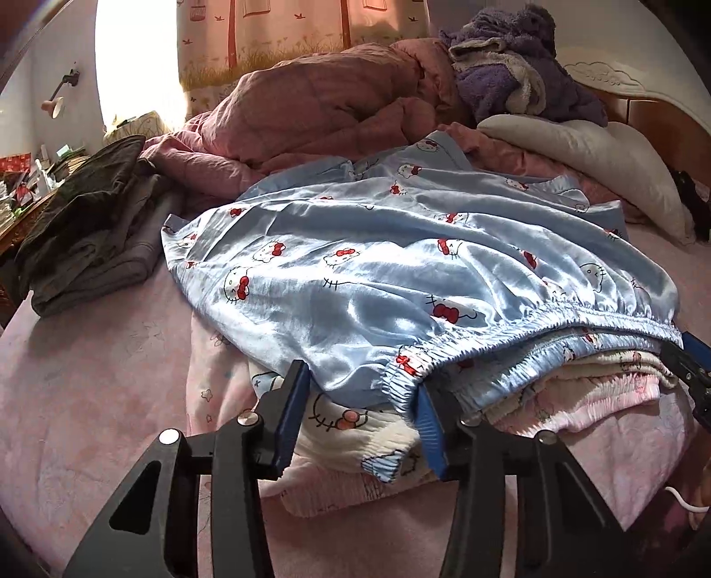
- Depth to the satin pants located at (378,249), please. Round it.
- About 19 cm.
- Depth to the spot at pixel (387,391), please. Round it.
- About 11 cm.
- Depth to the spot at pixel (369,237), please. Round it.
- About 22 cm.
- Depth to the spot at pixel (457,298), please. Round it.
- About 15 cm.
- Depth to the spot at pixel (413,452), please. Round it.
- About 10 cm.
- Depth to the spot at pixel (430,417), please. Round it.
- About 8 cm.
